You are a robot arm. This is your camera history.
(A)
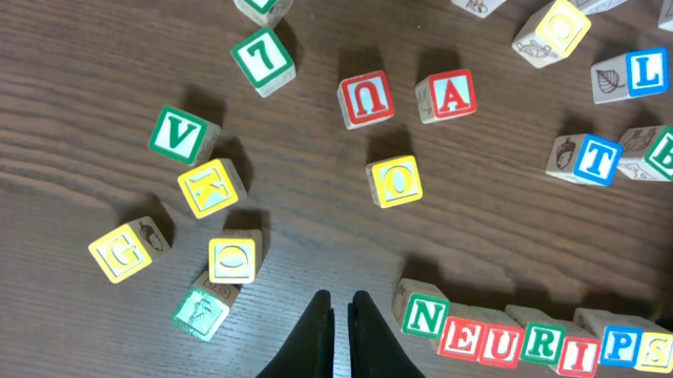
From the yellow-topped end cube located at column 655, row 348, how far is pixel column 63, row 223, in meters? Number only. 0.442
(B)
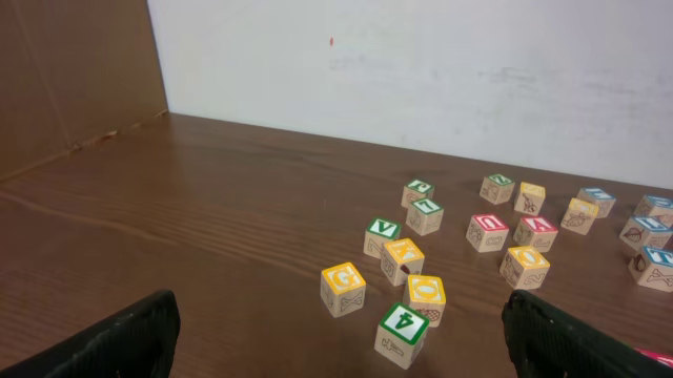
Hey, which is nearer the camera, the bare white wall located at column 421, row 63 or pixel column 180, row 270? pixel column 180, row 270
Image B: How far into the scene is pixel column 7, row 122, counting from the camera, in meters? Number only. 0.449
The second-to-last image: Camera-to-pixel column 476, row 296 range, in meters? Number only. 0.270
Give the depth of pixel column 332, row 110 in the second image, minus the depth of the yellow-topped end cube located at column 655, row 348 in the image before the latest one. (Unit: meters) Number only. 0.372
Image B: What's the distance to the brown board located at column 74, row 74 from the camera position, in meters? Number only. 0.517
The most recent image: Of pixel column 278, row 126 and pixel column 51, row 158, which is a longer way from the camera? pixel column 278, row 126
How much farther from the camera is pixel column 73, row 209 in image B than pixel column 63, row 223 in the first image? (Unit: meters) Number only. 0.165
